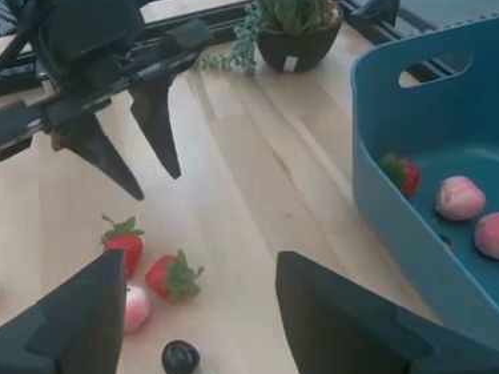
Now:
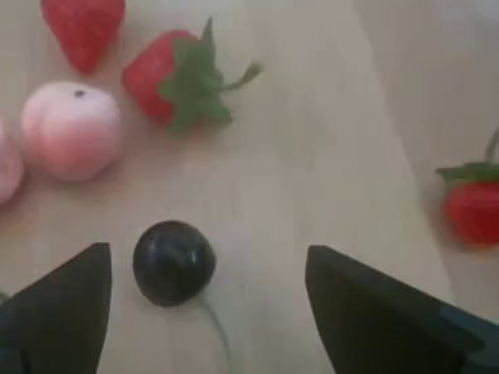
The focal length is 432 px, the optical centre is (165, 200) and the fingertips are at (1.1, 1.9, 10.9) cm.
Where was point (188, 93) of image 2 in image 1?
[175, 283]
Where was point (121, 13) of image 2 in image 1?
[141, 249]
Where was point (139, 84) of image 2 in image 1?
[153, 282]
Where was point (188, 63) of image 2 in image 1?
[173, 270]
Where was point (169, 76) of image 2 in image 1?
[165, 277]
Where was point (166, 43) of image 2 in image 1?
[162, 261]
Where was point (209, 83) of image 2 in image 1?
[185, 276]
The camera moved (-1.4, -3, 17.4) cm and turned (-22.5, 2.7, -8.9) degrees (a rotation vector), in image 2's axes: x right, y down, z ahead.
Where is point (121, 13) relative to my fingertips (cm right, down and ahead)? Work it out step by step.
Match in image 1: (141, 249)
Lens distortion: small
Without the rotation = (141, 249) rotated by (22.5, -2.7, 8.9) degrees = (125, 70)
Shift in y = 70 − 13 = 57 px
Pixels from centre = 70 − 200 = -130 px
Depth = (focal length × move down − pixels from centre × move ahead) ÷ shift = (432 × (-3) − (-130) × 17.4) ÷ 57 = (-1296 − (-2262)) ÷ 57 = 966 ÷ 57 = 16.9 cm
Right of the camera = (x − centre x) × depth ÷ focal length = (121 − 165) × 16.9 ÷ 432 = -1.7 cm
Down from the camera = (y − centre y) × depth ÷ focal length = (13 − 200) × 16.9 ÷ 432 = -7.3 cm
Offset = (right, down, depth) − fingertips = (-1.7, -7.3, 16.9) − (1.1, 1.9, 10.9) = (-2.8, -9.2, 6.0) cm
Would the fingertips close on that exact spot? no
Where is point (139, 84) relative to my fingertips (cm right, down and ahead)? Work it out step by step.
Match in image 1: (153, 282)
Lens distortion: small, but the point shifts too little to triangulate reliably
Depth by eye ≈ 14.9 cm
Right of the camera = (x − centre x) × depth ÷ focal length = (139 − 165) × 14.9 ÷ 432 = -0.9 cm
Down from the camera = (y − centre y) × depth ÷ focal length = (84 − 200) × 14.9 ÷ 432 = -4.0 cm
Offset = (right, down, depth) − fingertips = (-0.9, -4.0, 14.9) − (1.1, 1.9, 10.9) = (-2.0, -5.9, 4.0) cm
Would the fingertips close on that exact spot? no
